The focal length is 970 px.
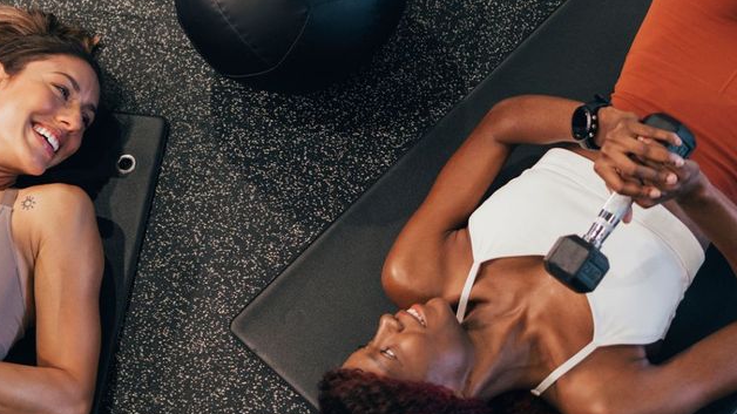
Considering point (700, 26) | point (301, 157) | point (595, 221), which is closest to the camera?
point (595, 221)

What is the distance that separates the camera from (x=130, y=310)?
193 centimetres

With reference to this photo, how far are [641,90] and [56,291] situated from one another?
106cm

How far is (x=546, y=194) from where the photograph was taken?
1.59m

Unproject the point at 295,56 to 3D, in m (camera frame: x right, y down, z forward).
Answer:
(-0.13, -0.27, 1.74)

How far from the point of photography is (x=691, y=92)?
1.64 m

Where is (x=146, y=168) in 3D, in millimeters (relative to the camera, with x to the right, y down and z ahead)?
(-452, -79, 1945)

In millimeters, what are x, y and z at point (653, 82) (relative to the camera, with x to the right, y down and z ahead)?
(477, -210, 1669)

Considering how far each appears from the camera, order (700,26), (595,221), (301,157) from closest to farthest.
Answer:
1. (595,221)
2. (700,26)
3. (301,157)

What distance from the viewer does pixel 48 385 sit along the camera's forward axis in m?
1.62

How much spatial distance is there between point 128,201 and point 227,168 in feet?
0.76

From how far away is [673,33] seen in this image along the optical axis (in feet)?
5.50

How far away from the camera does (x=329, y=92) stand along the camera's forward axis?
2.10 m

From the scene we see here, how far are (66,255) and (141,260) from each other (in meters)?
0.30

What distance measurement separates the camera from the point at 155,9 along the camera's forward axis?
2.19 meters

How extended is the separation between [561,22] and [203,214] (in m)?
0.84

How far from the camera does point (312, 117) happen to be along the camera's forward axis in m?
2.08

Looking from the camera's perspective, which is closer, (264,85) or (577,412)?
(577,412)

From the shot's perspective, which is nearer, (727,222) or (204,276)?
(727,222)

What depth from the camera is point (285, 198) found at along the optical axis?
6.61ft

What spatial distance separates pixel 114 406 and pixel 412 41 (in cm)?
99

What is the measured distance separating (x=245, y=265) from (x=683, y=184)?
92cm

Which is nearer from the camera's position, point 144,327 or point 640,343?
point 640,343
